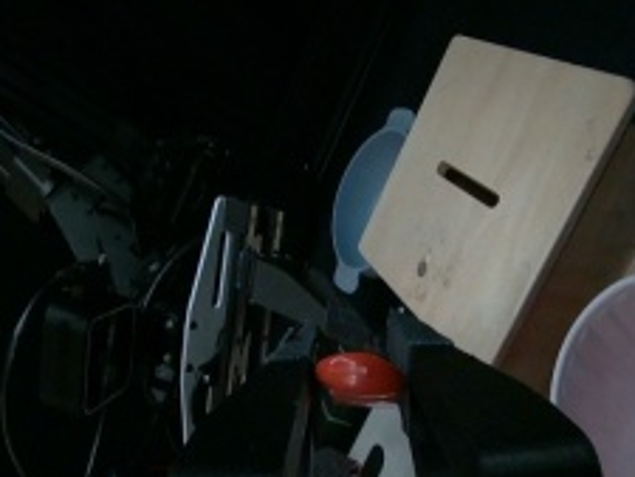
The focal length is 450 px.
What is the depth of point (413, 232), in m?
0.352
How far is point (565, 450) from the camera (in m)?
0.073
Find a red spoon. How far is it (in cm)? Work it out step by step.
Location: (359, 379)
Edges: (317, 378), (402, 378)
Apparent size = 402 - 317 = 85 px
Actual size: about 2.1 cm
Distance from the camera = focal length * actual size / apparent size = 450 * 2.1 / 85 = 11.1 cm
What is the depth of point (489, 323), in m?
0.280
